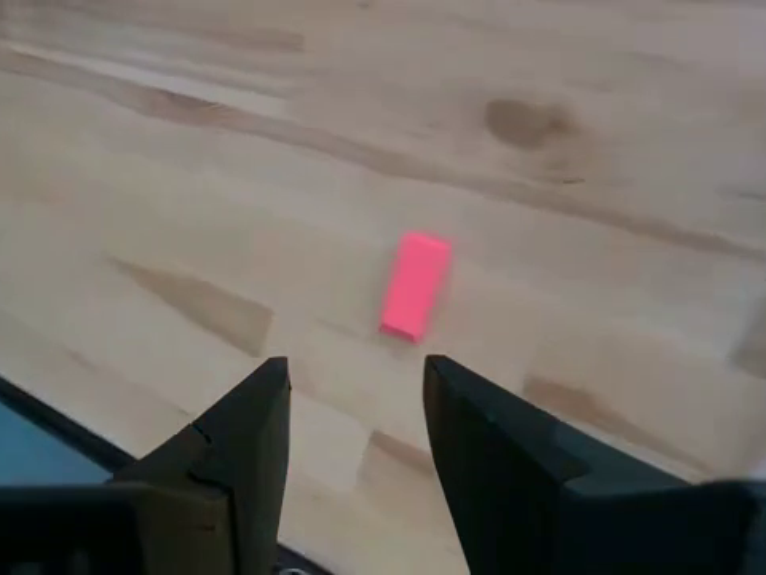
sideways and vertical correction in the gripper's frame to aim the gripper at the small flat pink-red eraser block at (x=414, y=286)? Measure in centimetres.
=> Right by 3.4 centimetres, down by 2.5 centimetres
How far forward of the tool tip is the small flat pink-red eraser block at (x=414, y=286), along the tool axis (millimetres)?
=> Approx. 126 millimetres
